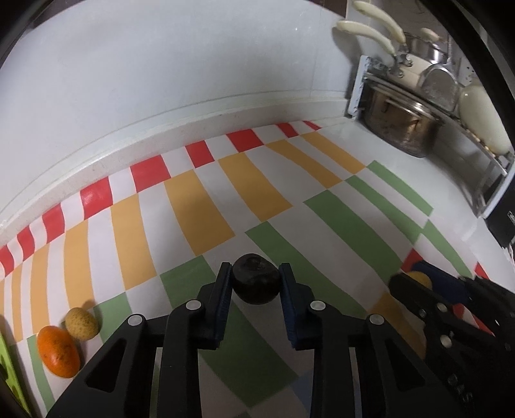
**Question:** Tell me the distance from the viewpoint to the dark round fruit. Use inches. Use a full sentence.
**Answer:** The dark round fruit lies at roughly 4.0 in from the camera.

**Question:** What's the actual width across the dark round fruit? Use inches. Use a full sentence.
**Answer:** The true width of the dark round fruit is 1.2 in.

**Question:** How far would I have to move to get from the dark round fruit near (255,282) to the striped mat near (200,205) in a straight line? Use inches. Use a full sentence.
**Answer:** The vector from the dark round fruit to the striped mat has a length of 4.2 in.

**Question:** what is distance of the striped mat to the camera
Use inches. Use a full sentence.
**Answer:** The distance from the camera to the striped mat is 7.2 in.

